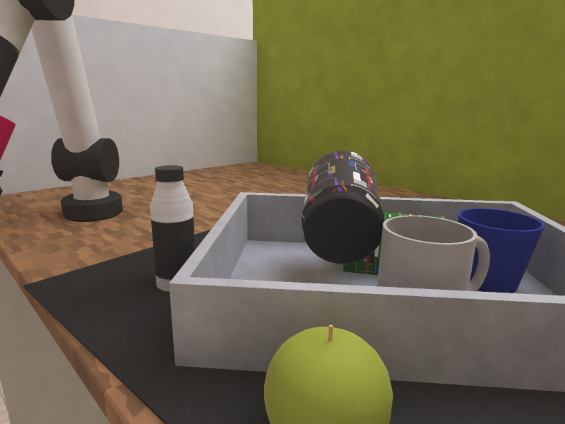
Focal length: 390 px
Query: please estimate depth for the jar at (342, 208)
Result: 37.1 centimeters
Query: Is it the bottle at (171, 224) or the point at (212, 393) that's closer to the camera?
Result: The point at (212, 393)
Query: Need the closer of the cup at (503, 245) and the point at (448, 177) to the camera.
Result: The cup at (503, 245)
